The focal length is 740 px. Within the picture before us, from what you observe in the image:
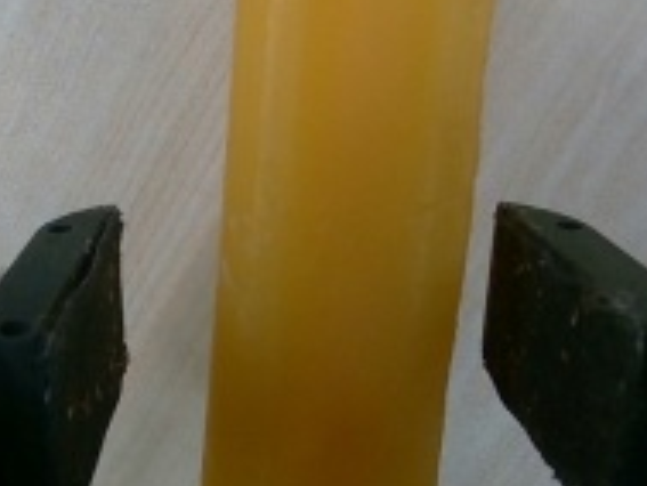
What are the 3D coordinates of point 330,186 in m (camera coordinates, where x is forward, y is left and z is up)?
(0.083, -0.001, 0.006)

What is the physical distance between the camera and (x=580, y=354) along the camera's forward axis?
83 mm

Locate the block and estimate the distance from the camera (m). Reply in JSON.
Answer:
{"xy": [357, 207], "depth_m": 0.083}

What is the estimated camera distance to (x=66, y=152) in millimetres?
149

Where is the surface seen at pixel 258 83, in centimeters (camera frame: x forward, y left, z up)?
(8.3, 0.8, 1.8)

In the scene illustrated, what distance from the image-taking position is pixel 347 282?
0.084 m

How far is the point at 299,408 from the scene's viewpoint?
0.087 m

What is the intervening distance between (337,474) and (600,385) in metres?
0.030

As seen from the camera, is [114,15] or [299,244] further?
[114,15]

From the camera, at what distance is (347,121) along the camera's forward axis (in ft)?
0.269

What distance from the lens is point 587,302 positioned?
0.267 feet

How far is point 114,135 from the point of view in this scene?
149 mm

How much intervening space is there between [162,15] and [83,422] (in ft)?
0.305

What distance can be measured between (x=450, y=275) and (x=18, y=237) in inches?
3.96

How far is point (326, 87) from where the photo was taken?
8.1 centimetres

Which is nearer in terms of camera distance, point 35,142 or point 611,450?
point 611,450

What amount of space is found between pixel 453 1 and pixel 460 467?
0.113 meters

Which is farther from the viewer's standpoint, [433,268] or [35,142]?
[35,142]
